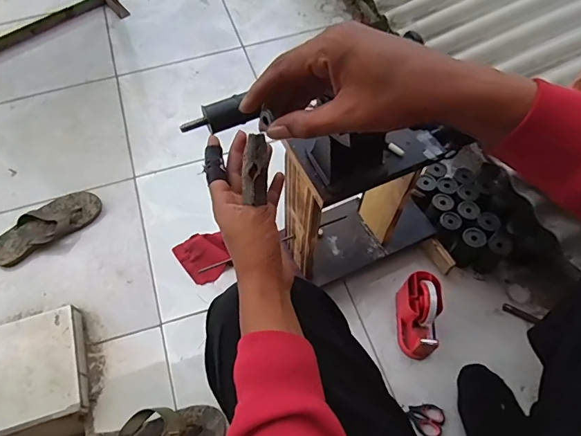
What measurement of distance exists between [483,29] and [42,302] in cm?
119.2

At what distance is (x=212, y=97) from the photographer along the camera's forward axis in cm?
120.9

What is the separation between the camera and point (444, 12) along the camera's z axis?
3.610 ft

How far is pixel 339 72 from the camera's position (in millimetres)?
324

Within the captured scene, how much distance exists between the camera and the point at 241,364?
384mm

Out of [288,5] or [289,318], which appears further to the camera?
[288,5]

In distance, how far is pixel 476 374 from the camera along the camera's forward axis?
2.719 ft

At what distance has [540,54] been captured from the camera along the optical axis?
98.1 cm

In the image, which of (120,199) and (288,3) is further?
(288,3)

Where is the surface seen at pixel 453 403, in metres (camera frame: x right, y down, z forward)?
(0.299, 0.342, 0.811)

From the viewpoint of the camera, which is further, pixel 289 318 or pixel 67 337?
pixel 67 337

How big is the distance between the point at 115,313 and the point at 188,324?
162 millimetres

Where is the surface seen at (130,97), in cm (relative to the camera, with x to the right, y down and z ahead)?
(-47.0, -35.2, 120.9)

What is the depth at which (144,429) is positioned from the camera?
74.4 centimetres

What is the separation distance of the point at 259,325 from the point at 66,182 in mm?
877

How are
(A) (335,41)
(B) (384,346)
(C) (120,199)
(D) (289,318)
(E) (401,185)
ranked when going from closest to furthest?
(A) (335,41) < (D) (289,318) < (E) (401,185) < (B) (384,346) < (C) (120,199)

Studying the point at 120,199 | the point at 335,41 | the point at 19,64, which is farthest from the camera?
the point at 19,64

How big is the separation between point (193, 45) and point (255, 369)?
1.203 m

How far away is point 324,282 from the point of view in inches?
34.28

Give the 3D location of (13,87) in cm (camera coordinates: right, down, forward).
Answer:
(-86.6, -40.7, 125.9)

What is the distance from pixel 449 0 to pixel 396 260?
673 millimetres

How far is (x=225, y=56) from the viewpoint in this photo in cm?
129.8

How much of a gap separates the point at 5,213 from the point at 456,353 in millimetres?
1083
